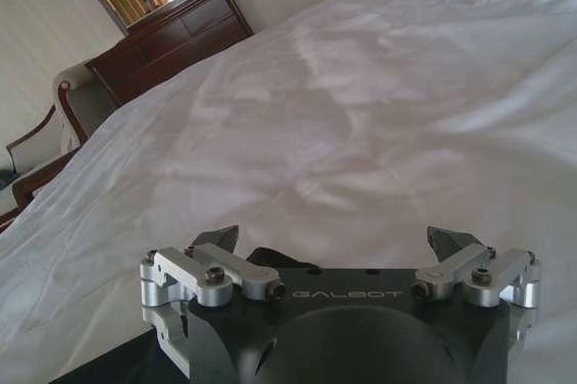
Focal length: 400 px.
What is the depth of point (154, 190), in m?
0.547
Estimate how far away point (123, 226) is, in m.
0.494
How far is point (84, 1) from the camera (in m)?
3.104
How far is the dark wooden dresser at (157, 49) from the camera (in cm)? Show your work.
Physical span ≈ 113.6 cm
Edge pixels: (100, 80), (237, 6)
Span in pixels = sqrt((237 - 100)^2 + (80 - 6)^2) = 156 px
Depth = focal length * physical span / span in pixels = 400 * 113.6 / 156 = 291.3 cm
